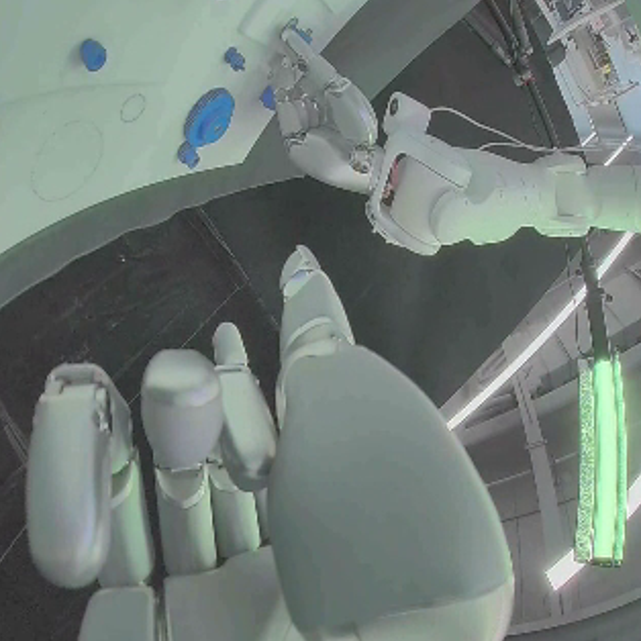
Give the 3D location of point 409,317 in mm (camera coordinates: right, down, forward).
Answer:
(383, -17, 1164)

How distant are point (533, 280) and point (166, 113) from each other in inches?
59.69

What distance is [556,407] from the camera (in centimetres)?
208.8

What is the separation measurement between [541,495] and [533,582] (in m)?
0.737

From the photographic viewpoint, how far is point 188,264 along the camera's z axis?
85.7 cm

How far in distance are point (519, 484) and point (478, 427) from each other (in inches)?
31.64

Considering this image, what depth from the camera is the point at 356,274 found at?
3.562 ft

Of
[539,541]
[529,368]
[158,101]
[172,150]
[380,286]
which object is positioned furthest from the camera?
[529,368]

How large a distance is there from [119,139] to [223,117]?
114mm

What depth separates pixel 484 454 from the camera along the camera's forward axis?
8.291 ft

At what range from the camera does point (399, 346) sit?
47.25 inches

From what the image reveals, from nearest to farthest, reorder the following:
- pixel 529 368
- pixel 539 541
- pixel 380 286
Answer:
pixel 380 286
pixel 539 541
pixel 529 368

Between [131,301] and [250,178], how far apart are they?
477mm

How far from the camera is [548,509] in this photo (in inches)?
61.17

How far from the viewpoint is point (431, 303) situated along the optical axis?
115.0 cm

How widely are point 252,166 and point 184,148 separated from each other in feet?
0.782

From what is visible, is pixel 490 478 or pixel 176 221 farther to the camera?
pixel 490 478

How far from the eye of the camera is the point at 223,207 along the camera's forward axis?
3.215 feet

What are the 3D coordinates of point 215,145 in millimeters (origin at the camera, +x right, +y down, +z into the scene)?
(-137, -192, 334)

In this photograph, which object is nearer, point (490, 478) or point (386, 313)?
point (386, 313)

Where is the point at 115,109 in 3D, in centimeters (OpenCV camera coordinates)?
(-15.2, -13.8, 15.7)

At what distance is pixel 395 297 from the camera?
1.135 meters

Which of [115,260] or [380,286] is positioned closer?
[115,260]
